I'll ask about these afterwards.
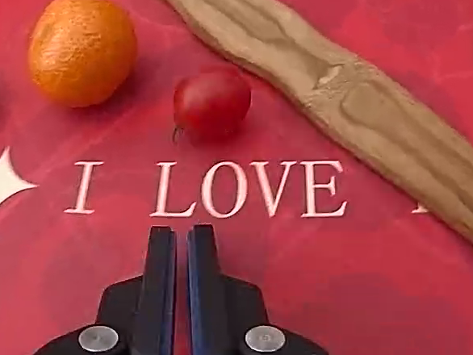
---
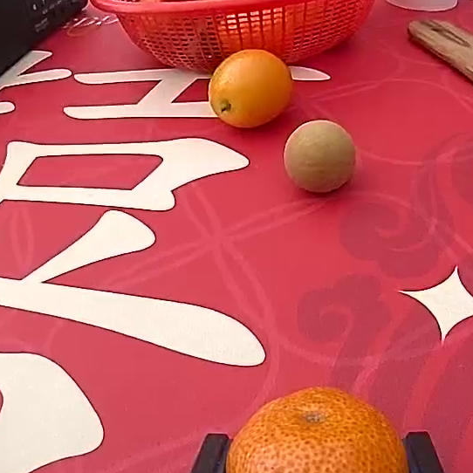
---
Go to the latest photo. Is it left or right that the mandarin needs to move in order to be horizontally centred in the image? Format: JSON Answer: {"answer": "left"}
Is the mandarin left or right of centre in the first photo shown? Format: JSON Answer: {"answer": "left"}
